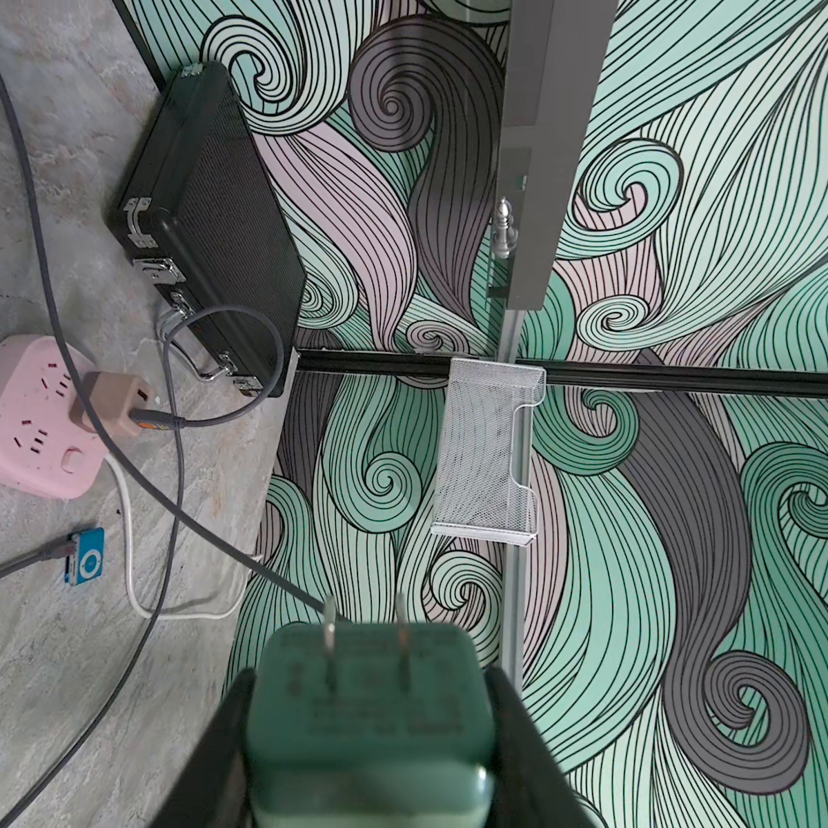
For someone behind the camera facing the same way, is the tan adapter seen at (112, 405) on their right-hand side?
=> No
Which way would a fan aimed from the mint-green charger seen at (370, 717) at the pink power strip seen at (25, 420) push the air, left or right as seen by the camera?
=> Left
Does the blue music player seen at (85, 555) fail to be nearer the camera than the mint-green charger seen at (370, 717)?
=> Yes
To carry something from the mint-green charger seen at (370, 717) over to the tan adapter seen at (112, 405), which direction in the camera image does the arm travel, right or left?
=> Left
Suppose a sound pulse were emitted from the camera. Which would it hit later, the pink power strip seen at (25, 420) or the mint-green charger seen at (370, 717)?
=> The pink power strip
